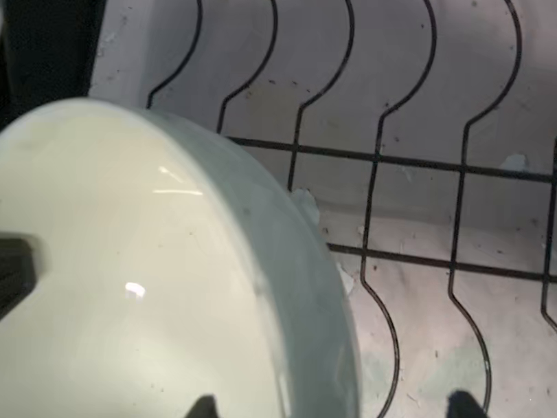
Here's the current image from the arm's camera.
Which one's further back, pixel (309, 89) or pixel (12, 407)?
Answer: Pixel (309, 89).
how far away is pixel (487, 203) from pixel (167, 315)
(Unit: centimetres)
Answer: 12.8 cm.
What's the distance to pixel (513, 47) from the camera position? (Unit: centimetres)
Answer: 17.8 cm.
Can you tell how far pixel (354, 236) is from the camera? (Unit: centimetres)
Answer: 20.1 cm.
